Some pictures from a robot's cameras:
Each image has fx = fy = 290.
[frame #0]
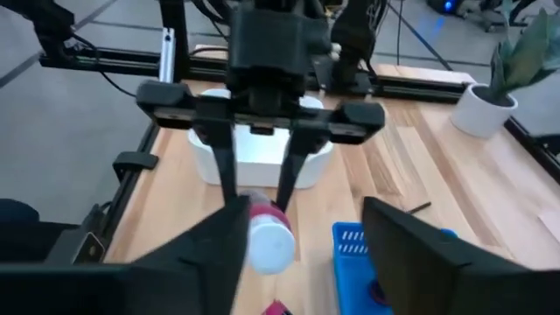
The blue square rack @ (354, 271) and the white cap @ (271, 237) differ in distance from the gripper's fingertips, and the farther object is the blue square rack.
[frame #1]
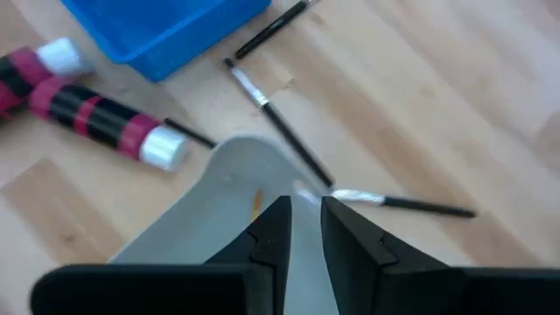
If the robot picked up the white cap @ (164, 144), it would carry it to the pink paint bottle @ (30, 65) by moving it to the left in the frame.
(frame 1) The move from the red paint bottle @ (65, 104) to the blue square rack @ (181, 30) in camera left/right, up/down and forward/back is 3.1 in right, 1.8 in up and 0.2 in back.
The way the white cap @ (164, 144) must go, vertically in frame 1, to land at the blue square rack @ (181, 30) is up.
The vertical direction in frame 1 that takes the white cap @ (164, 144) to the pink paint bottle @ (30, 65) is up.
